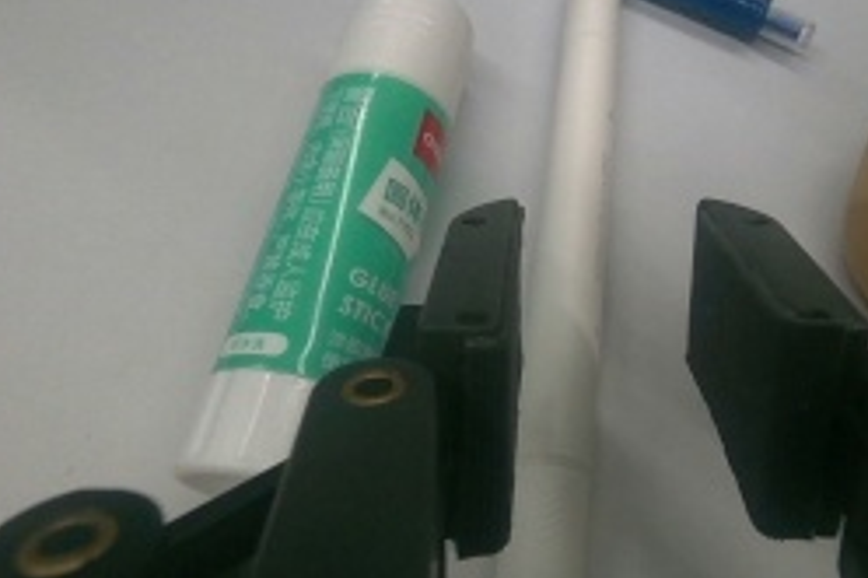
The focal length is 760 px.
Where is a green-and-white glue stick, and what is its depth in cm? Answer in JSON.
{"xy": [327, 285], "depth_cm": 11.4}
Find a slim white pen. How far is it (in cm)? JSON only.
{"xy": [544, 562], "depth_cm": 10.1}
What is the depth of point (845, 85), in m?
0.17
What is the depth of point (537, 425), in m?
0.11
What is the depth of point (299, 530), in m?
0.05
